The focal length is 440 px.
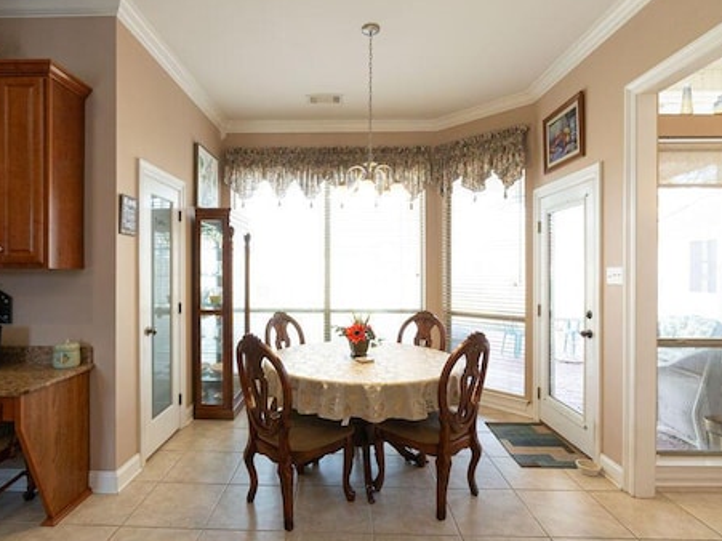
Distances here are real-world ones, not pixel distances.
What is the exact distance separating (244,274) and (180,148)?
135 cm

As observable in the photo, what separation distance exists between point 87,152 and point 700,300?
163 inches

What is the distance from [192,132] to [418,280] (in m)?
2.79

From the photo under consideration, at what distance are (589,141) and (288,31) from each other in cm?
231

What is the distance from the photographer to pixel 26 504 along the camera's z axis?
2334 mm

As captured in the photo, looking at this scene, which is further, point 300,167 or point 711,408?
point 300,167

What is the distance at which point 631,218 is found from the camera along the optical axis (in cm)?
295

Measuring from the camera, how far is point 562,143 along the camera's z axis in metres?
3.76

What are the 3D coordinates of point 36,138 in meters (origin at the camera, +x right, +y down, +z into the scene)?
(-1.81, -0.74, 2.26)

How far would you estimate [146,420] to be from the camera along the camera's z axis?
9.67 ft

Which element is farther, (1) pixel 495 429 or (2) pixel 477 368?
(1) pixel 495 429

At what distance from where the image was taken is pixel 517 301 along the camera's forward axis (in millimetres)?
4422

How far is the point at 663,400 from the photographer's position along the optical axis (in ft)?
10.6

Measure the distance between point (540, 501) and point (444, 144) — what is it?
3.48 metres

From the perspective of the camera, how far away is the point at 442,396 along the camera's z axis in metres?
2.45

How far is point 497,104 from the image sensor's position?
448cm

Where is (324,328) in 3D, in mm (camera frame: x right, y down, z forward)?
(-443, 668, 4938)

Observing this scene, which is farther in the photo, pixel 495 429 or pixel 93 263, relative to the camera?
pixel 495 429

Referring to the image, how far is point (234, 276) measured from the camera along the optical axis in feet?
13.2

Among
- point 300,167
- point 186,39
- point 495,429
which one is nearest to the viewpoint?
point 186,39

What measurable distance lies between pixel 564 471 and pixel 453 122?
341 centimetres

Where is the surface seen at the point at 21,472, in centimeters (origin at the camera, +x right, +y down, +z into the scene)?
(-203, 121, 236)

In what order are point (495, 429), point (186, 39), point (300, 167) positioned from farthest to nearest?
1. point (300, 167)
2. point (495, 429)
3. point (186, 39)
